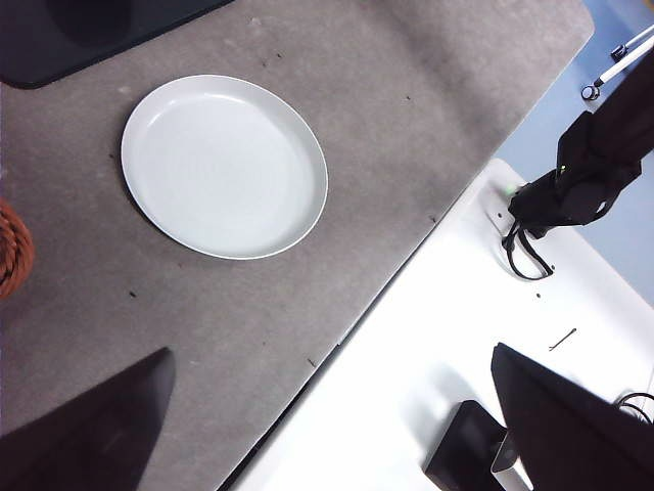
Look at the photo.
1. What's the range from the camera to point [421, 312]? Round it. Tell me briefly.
I'd estimate 47 centimeters.
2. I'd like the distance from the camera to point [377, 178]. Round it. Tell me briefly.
Roughly 51 centimeters.
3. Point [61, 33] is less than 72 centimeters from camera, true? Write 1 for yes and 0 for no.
1
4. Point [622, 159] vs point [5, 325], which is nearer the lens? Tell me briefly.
It's point [5, 325].
